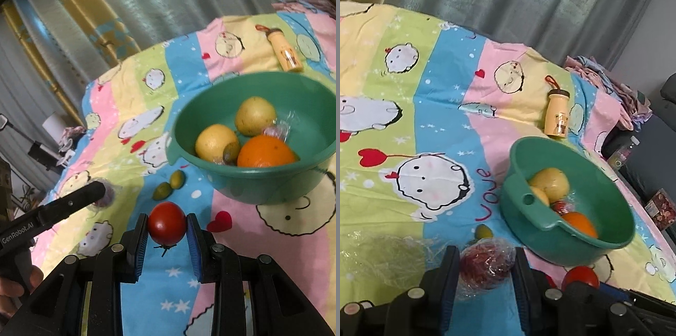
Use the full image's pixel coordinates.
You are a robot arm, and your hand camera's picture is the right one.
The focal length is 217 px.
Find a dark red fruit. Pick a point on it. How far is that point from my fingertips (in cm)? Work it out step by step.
Where the fingertips would meet: pixel (487, 254), depth ≈ 13.1 cm
Dark red fruit: pixel (485, 265), depth ≈ 11.4 cm
Ahead = object depth - fingertip depth = 11.4 - 13.1 = -1.7 cm
Right of the fingertips ≈ -0.1 cm
Down from the fingertips ≈ 0.2 cm
Straight-line distance = sqrt(ahead^2 + right^2 + down^2) = sqrt((-1.7)^2 + (-0.1)^2 + 0.2^2) = 1.7 cm
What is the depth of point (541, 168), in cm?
33.4
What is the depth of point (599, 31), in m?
0.923
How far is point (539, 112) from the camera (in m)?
0.591
